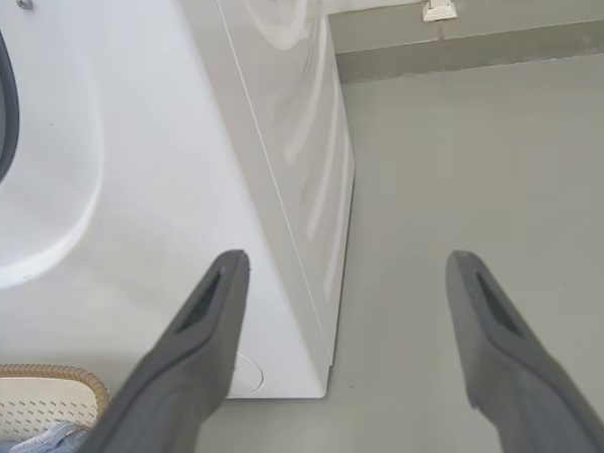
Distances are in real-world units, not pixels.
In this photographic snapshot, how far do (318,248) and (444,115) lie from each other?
0.481 meters

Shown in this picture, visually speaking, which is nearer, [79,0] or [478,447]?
[79,0]

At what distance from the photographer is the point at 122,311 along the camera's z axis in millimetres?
454

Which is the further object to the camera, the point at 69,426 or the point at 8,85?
the point at 69,426

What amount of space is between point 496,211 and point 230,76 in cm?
48.7

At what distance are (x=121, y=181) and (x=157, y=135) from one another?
0.053 m

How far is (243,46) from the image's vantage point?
327 mm

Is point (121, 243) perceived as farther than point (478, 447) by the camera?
No

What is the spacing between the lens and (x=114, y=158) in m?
0.328

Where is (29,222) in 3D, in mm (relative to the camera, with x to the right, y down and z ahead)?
(-217, -4, 412)

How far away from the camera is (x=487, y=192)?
70.6 cm

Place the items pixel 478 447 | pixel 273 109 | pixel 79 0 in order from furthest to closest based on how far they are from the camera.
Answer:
pixel 478 447, pixel 273 109, pixel 79 0

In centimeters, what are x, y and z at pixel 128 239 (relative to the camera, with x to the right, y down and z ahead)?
(-12.9, 0.9, 38.3)

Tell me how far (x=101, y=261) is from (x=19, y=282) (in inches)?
3.61

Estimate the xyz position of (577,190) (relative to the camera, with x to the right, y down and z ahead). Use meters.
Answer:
(0.379, -0.049, 0.670)

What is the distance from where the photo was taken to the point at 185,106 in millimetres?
291

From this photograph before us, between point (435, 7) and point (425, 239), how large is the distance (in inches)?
22.96

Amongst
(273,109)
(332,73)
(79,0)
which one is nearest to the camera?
(79,0)

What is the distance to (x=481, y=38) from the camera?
93.0cm

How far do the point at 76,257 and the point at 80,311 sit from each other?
0.252 ft

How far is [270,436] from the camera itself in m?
0.526

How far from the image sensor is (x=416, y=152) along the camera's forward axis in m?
0.812

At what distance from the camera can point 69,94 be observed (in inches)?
12.49
